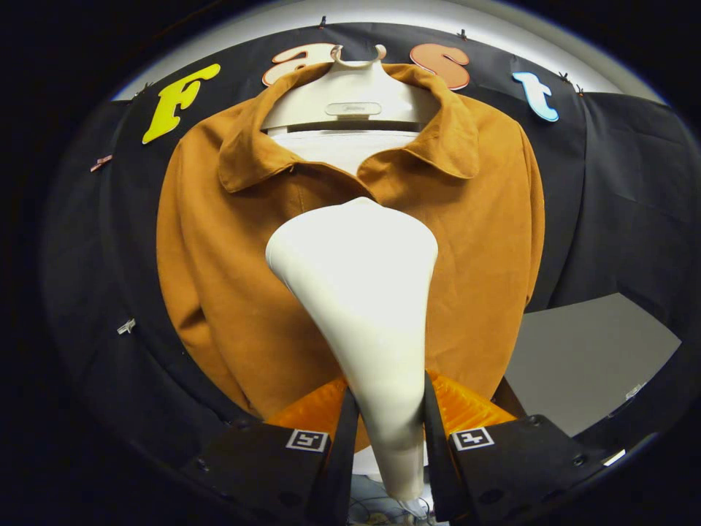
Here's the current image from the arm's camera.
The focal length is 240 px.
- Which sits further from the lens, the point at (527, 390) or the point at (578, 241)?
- the point at (578, 241)
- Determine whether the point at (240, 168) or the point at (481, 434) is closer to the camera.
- the point at (481, 434)
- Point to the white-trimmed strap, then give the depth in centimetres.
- not found
